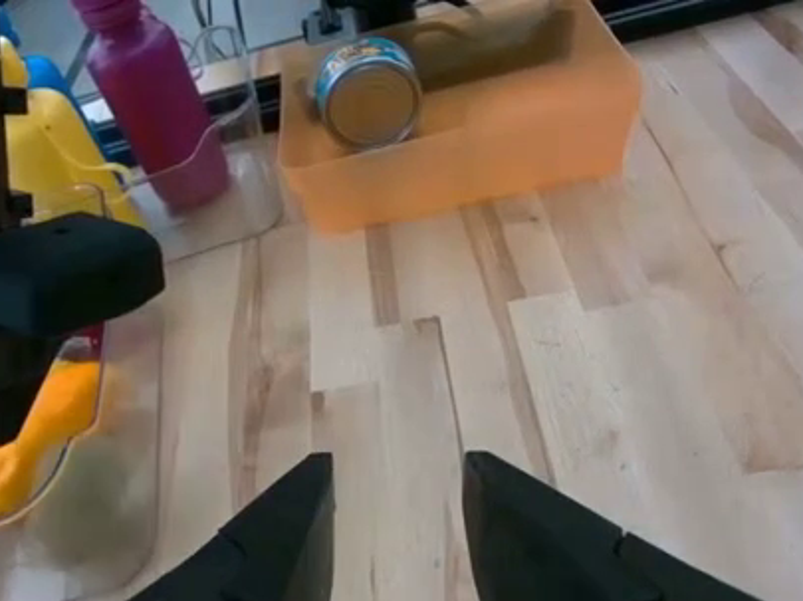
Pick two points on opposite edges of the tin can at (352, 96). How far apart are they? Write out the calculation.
Physical size: about 8.1 cm
Opposite edges: (317, 106), (417, 80)
Apparent size = sqrt((417 - 317)^2 + (106 - 80)^2) = 103 px
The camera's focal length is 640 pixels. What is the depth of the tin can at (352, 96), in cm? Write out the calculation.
Depth = focal length * physical size / apparent size = 640 * 8.1 / 103 = 50.3 cm
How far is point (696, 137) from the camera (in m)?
0.469
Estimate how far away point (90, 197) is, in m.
0.461
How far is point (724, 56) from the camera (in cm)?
52.2
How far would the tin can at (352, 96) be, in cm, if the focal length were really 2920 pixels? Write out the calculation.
Depth = focal length * physical size / apparent size = 2920 * 8.1 / 103 = 229.6 cm
